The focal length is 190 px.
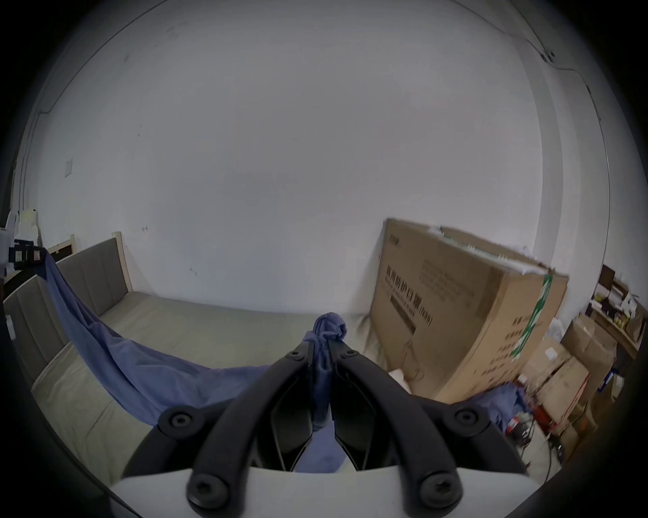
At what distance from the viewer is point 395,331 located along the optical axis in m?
0.60

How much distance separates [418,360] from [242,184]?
895 millimetres

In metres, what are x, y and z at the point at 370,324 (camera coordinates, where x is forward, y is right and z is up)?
(0.854, 0.219, -0.308)

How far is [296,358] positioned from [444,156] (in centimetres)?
102.0

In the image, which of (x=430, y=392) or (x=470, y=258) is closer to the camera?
(x=470, y=258)

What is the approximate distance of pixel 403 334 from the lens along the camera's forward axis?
54.0 cm

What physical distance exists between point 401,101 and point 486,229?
82.5 cm

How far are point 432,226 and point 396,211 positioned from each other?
0.692ft

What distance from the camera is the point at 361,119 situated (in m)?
0.67

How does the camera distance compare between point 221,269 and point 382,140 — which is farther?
point 221,269

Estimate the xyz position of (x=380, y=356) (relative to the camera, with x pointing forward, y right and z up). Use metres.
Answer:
(0.657, 0.216, -0.371)

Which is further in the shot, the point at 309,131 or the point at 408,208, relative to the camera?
the point at 408,208

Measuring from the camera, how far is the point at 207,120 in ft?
2.03

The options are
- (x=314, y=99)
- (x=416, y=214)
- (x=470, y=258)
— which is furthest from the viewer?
(x=416, y=214)

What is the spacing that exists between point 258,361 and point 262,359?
15mm

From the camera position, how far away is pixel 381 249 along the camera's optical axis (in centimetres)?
81.5

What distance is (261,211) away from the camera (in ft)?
2.54

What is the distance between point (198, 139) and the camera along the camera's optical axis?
0.65 m

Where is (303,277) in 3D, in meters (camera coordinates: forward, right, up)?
(0.876, -0.093, -0.081)

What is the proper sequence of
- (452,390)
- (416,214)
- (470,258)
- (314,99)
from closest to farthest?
(470,258), (452,390), (314,99), (416,214)

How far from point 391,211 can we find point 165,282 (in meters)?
1.26

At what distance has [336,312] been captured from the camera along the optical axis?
0.94 m

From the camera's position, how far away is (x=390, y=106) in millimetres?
643
